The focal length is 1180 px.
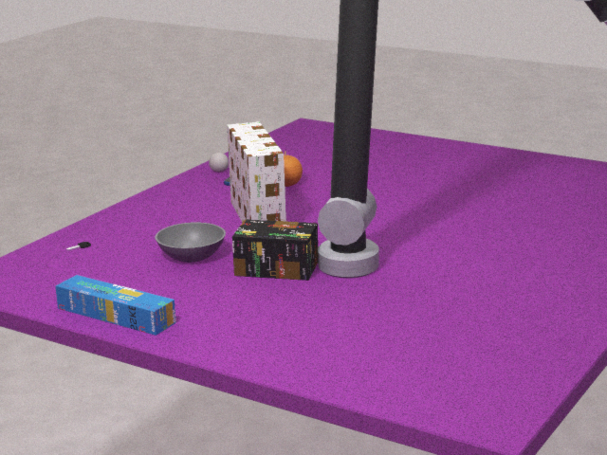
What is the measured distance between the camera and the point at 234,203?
2.16 metres

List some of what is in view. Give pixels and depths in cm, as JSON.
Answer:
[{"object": "bowl", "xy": [191, 241], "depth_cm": 199.5}]

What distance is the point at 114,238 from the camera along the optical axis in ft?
6.72

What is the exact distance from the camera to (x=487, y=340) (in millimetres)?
1644

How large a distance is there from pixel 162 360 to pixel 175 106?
14.132 ft

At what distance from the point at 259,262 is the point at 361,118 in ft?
0.92

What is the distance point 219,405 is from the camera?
307.3cm

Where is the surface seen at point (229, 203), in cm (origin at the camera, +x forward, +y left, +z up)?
(219.9, 13.8, 4.5)

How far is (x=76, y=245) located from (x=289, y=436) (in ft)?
3.56

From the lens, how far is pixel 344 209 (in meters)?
1.82

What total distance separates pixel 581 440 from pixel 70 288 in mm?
1563

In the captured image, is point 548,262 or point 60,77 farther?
point 60,77

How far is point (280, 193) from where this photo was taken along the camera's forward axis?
2.00 meters

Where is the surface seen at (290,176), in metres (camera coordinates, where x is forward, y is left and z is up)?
(2.246, 0.024, 0.096)

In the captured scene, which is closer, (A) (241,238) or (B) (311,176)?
(A) (241,238)

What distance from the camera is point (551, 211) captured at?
210.8cm

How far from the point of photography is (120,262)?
1.95 meters
